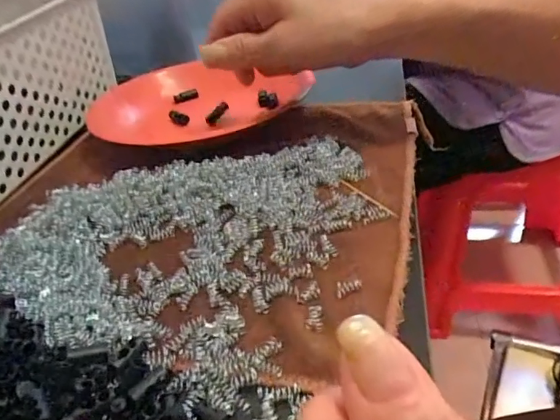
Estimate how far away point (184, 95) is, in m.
0.482
